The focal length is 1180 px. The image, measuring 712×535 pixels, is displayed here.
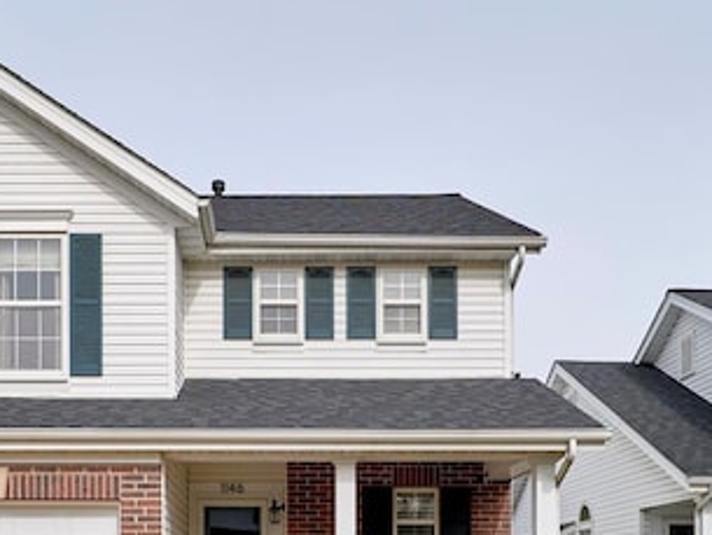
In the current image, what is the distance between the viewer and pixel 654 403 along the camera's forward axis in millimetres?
21527

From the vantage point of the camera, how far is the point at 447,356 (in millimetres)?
15744

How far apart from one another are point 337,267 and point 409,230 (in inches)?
44.2

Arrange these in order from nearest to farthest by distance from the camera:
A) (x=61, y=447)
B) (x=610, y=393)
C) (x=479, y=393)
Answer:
1. (x=61, y=447)
2. (x=479, y=393)
3. (x=610, y=393)

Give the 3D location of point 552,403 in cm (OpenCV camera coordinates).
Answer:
(231, 162, 1436)

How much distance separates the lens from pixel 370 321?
1572 centimetres

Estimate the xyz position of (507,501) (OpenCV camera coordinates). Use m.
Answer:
(1.95, 3.02, 15.44)

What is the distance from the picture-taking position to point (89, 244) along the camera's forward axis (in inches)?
530

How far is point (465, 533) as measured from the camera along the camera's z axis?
15.2m

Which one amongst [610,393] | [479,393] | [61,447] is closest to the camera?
[61,447]

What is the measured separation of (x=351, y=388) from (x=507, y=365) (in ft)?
7.49

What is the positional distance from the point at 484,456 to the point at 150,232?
4610 mm

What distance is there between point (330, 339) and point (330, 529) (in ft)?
8.12

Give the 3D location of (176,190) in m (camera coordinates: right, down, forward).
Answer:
(-2.06, -0.89, 13.55)

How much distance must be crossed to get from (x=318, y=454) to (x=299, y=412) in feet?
2.29

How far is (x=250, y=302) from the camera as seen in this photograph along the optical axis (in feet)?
51.2

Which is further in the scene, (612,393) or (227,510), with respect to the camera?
(612,393)

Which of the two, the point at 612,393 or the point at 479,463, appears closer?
the point at 479,463

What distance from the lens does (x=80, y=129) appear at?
1340cm

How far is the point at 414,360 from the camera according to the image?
15.7 meters

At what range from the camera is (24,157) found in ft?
44.6

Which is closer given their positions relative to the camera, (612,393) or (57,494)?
(57,494)

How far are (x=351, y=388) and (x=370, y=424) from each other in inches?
65.7
